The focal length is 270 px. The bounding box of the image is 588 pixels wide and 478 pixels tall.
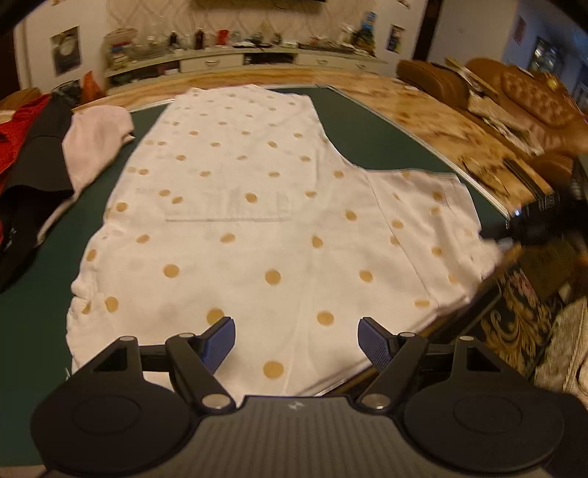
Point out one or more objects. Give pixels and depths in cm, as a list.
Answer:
- pink garment (96, 143): 28.2 cm
- green mat (349, 114): 48.0 cm

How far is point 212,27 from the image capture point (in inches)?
61.19

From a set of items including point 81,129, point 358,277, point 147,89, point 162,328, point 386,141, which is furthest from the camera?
point 147,89

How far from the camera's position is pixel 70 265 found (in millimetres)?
195

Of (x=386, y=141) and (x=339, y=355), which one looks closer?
(x=339, y=355)

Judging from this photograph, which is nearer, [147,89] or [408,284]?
[408,284]

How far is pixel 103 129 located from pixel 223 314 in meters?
0.341

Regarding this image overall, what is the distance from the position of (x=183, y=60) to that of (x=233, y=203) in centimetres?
194.2

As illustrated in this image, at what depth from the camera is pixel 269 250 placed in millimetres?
230

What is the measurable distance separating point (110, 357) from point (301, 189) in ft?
0.826

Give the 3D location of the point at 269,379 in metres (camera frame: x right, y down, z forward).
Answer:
(-0.018, 0.083, 0.165)

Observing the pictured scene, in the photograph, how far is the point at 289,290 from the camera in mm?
208

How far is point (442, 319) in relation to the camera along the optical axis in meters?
0.220

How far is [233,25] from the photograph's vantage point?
63.19 inches

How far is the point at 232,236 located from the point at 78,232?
0.178 meters

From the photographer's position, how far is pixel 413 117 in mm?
596

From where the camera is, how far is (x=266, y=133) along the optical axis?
37.0cm

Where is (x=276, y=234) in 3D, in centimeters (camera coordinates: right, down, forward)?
(-1.9, -1.6, 24.3)
